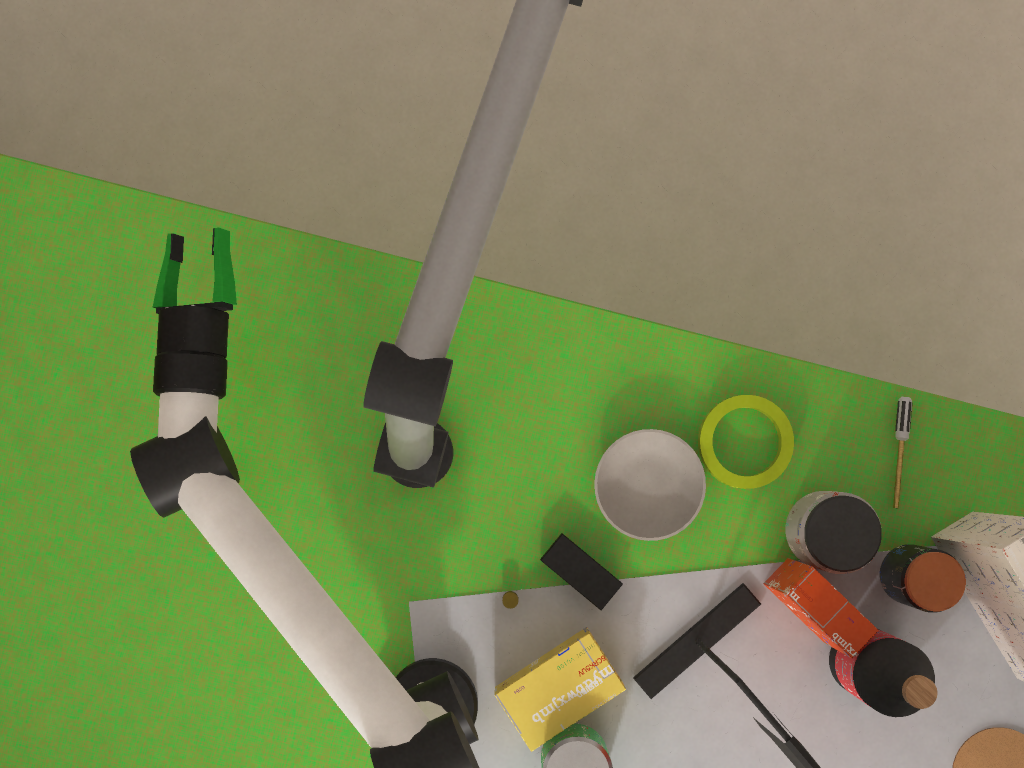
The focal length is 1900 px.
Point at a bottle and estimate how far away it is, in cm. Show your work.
Location: (887, 675)
Edges: (864, 702), (905, 641)
Apparent span = √((905 - 864)² + (702 - 641)²) = 73 px
Physical span ≈ 7.4 cm
Depth = focal length × physical span / apparent span = 1900 × 7.4 / 73 = 192.6 cm
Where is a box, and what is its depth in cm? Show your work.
Location: (559, 689)
Edges: (511, 720), (606, 658)
Apparent span = √((606 - 511)² + (720 - 658)²) = 113 px
Physical span ≈ 12.0 cm
Depth = focal length × physical span / apparent span = 1900 × 12.0 / 113 = 201.8 cm
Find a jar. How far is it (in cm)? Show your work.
Location: (922, 578)
Edges: (913, 606), (932, 548)
Apparent span = √((932 - 913)² + (606 - 548)²) = 61 px
Physical span ≈ 6.3 cm
Depth = focal length × physical span / apparent span = 1900 × 6.3 / 61 = 196.2 cm
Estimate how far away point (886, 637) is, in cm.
195.5
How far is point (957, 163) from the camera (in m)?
2.756
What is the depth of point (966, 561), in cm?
198.9
